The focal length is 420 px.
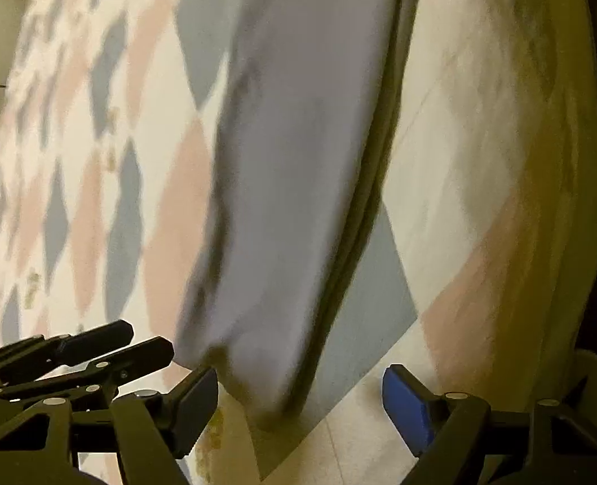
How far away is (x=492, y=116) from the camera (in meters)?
0.19

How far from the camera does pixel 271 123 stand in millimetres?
269

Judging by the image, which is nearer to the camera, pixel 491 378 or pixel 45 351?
pixel 491 378

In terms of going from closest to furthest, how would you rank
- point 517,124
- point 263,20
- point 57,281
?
point 517,124 → point 263,20 → point 57,281

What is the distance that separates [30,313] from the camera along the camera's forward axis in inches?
26.14

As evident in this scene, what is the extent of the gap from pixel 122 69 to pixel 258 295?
0.39 meters

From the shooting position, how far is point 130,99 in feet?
1.45

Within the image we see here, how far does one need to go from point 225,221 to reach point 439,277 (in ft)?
0.51

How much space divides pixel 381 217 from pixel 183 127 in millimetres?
215

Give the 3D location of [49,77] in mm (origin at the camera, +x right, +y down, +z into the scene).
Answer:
(-507, -353, 717)

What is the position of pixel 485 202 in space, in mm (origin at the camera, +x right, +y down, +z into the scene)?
(91, -21, 194)

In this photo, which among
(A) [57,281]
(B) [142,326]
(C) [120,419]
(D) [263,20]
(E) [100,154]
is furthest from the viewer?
(A) [57,281]

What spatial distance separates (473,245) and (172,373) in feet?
0.86

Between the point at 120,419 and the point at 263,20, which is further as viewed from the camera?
the point at 263,20

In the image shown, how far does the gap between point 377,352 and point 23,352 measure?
243 millimetres

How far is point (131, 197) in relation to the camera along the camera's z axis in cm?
42.8

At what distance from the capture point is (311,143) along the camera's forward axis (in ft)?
0.80

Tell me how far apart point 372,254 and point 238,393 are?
131 mm

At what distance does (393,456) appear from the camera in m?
0.21

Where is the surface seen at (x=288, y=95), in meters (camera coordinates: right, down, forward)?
(-0.006, -0.094, 0.261)

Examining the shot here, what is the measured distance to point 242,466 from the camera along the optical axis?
0.893 feet

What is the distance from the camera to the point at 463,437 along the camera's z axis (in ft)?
0.24

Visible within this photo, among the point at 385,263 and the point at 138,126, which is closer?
the point at 385,263
